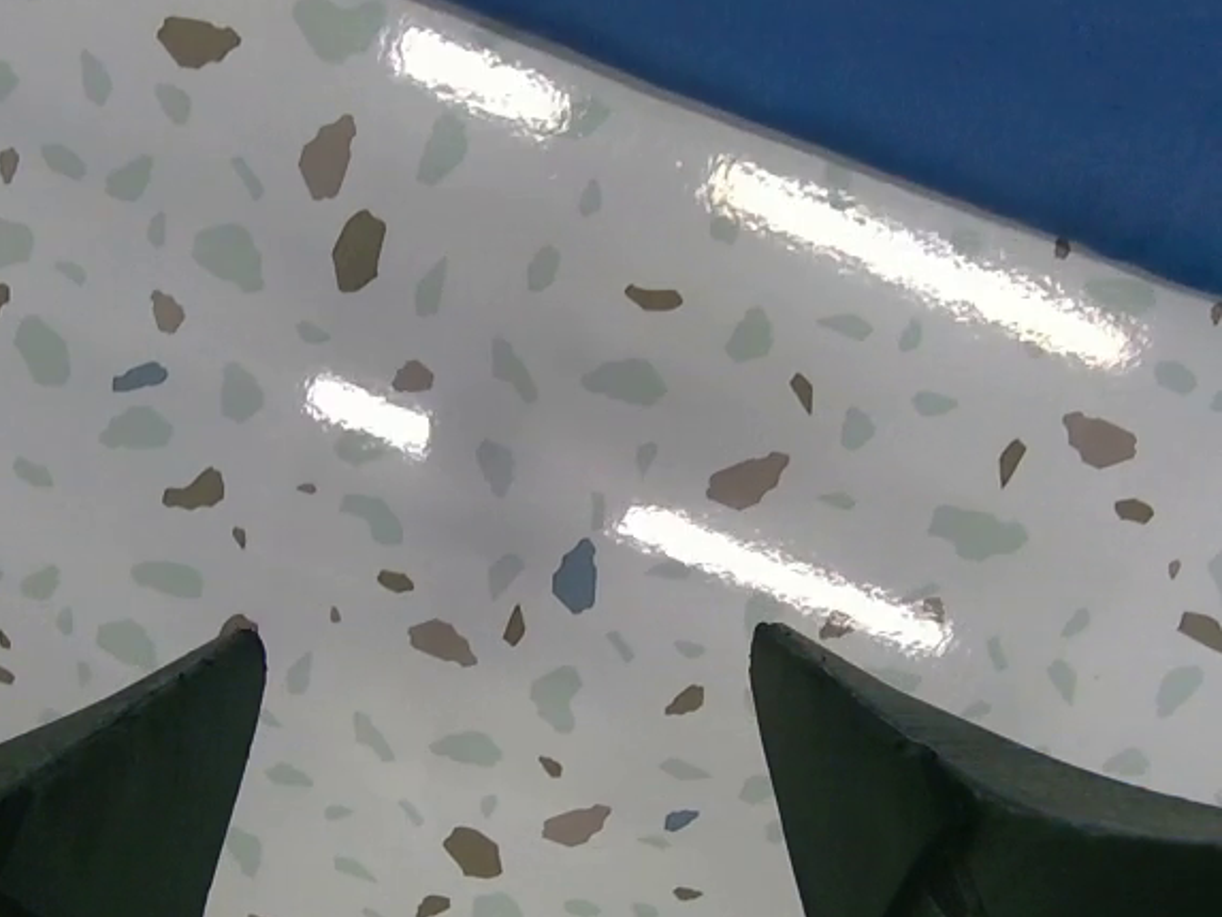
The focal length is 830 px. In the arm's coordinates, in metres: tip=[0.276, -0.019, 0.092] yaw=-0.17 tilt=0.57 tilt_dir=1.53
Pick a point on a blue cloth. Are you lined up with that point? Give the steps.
Blue cloth: at (1054, 105)
Going straight down, the gripper lands at: (544, 509)
Offset right in the picture ≈ 0.114 m
Offset up in the picture ≈ 0.099 m
Picture right, in the arm's axes = (cos(yaw), sin(yaw)) = (cos(-0.17), sin(-0.17)) = (0.986, -0.169)
Picture up, in the arm's axes = (-sin(yaw), cos(yaw)) = (0.169, 0.986)
Move = offset right × picture right + offset up × picture up = 0.114 × (0.986, -0.169) + 0.099 × (0.169, 0.986) = (0.129, 0.078) m
Target = tip + move = (0.276, -0.019) + (0.129, 0.078) = (0.405, 0.059) m
Distance to move = √(0.129² + 0.078²) = 0.151 m
Lined up (within 0.02 m)? 0.151 ≥ 0.02, so no
